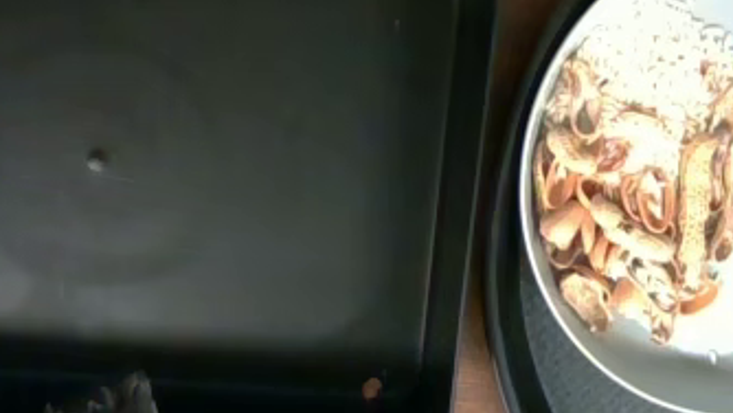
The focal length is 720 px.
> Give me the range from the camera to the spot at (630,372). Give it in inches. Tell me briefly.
Somewhere near 10.4 inches.
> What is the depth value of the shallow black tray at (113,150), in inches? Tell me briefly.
Around 10.8 inches.
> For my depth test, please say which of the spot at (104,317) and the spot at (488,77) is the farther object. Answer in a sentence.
The spot at (104,317) is the farther one.
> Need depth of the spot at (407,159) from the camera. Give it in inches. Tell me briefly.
10.5 inches, roughly.
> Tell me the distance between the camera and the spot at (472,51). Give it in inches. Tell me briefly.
Somewhere near 10.0 inches.
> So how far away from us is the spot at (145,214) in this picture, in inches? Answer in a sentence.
Its depth is about 11.0 inches.
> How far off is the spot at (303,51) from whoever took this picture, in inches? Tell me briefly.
10.3 inches or so.
